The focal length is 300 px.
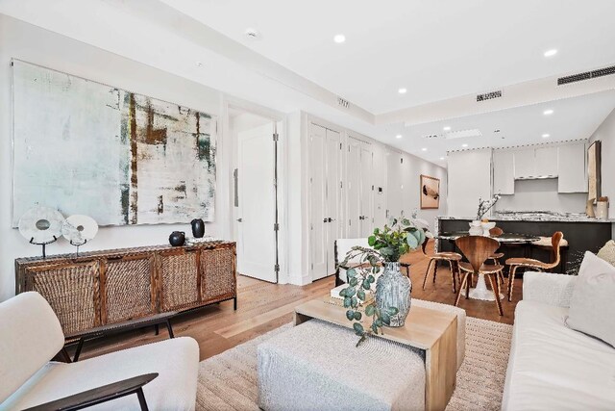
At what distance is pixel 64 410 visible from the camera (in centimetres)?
97

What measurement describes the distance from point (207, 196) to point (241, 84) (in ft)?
4.45

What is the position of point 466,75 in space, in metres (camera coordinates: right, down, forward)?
(1.97, -1.61, 3.73)

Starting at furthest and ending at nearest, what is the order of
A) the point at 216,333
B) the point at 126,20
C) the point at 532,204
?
the point at 532,204 > the point at 216,333 > the point at 126,20

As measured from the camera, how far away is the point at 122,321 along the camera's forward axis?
8.28 feet

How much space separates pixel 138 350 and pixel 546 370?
6.44ft

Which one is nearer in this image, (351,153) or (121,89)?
(121,89)

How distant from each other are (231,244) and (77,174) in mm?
1527

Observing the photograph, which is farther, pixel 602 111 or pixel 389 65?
pixel 602 111

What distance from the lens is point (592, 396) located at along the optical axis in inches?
46.1

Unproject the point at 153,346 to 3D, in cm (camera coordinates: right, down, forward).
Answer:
(-83, 75, 162)

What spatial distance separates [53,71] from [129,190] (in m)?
1.10

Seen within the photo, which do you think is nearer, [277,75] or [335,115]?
[277,75]

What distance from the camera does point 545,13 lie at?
2.52 metres

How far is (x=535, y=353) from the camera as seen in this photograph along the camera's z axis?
4.89 ft

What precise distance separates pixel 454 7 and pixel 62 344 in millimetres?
3459

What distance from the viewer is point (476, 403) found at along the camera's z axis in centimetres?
173

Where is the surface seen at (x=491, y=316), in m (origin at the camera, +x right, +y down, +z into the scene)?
(1.91, 1.15, 3.12)

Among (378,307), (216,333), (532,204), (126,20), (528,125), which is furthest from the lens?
(532,204)

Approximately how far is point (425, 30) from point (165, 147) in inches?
109

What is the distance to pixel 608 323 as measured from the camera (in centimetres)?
158

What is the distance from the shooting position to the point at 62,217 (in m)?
2.47

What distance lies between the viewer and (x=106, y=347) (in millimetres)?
2455
